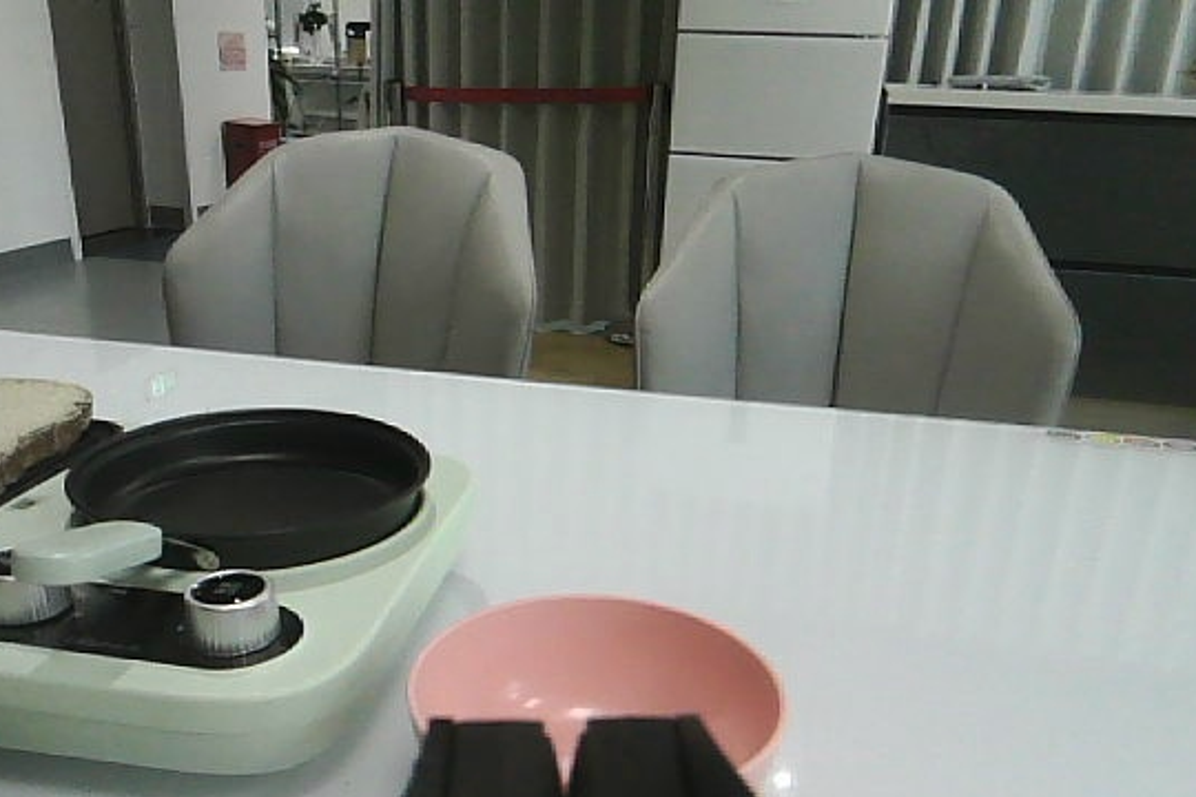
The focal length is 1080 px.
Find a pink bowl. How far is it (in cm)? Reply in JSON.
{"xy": [563, 663], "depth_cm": 43.5}
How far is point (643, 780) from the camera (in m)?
0.106
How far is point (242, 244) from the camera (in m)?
1.367
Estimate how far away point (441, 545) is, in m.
0.502
